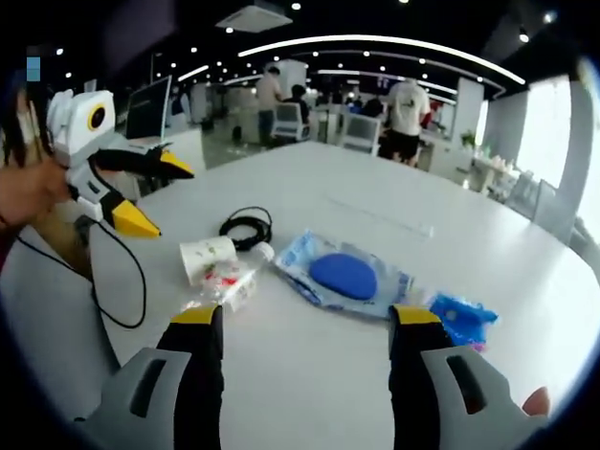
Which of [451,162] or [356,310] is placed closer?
[356,310]

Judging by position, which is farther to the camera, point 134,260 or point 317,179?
point 317,179

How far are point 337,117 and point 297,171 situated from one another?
128.81 inches

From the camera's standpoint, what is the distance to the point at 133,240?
34.4cm

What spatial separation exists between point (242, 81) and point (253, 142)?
1.934 metres

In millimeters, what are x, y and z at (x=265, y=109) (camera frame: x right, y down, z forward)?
(-589, -1945, 3008)

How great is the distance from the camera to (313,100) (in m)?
3.221

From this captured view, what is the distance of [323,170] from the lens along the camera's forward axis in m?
0.718

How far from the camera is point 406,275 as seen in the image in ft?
0.953

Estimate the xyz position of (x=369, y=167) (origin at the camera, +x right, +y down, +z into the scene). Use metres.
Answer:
(0.297, -0.245, 0.804)

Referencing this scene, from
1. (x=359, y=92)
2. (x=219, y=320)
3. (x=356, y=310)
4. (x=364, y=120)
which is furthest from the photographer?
(x=359, y=92)

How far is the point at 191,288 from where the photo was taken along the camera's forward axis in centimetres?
27.2

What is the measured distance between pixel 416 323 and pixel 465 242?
476 millimetres

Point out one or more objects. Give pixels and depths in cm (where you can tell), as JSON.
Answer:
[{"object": "packet", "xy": [345, 279], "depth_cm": 29.3}, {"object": "coiled black cable", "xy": [251, 222]}, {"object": "thin black wire", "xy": [144, 282]}]

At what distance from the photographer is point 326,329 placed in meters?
0.236

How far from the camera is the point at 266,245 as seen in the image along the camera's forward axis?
307 millimetres

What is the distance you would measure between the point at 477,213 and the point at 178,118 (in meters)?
4.427

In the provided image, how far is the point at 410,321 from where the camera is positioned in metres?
0.080
